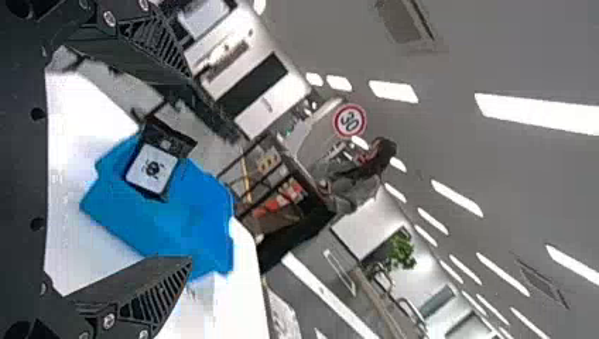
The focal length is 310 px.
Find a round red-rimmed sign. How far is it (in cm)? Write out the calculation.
Position in the image: (351, 116)
Edge pixels: (334, 121), (366, 121)
Size in pixels = 366 − 334 = 32 px
Actual size ≈ 43.8 cm
Depth = focal length × actual size ÷ size in pixels = 310 × 43.8 ÷ 32 = 424.3 cm
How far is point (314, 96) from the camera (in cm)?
751.4
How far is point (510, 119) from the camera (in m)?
2.717
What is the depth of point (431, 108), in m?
3.805
